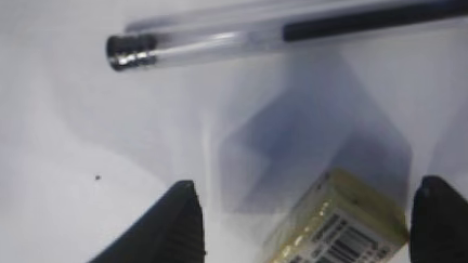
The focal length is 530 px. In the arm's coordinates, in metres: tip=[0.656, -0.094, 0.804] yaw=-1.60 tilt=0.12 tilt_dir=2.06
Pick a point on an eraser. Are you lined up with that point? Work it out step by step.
Eraser: pixel (330, 245)
Where the gripper would land: (302, 192)
Error right in the image: about 0.006 m
Error up in the image: about -0.009 m
Image right, in the arm's axes = (cos(yaw), sin(yaw)) = (cos(-1.60), sin(-1.60)) = (-0.029, -1.000)
Image up, in the arm's axes = (-sin(yaw), cos(yaw)) = (1.000, -0.029)
Move = error right * image right + error up * image up = 0.006 * (-0.029, -1.000) + (-0.009) * (1.000, -0.029) = (-0.009, -0.006) m
Target = tip + move = (0.656, -0.094) + (-0.009, -0.006) = (0.647, -0.100) m
Distance to move = sqrt((-0.009)^2 + (-0.006)^2) = 0.011 m
Lined up (within 0.02 m)? 0.011 < 0.02, so yes
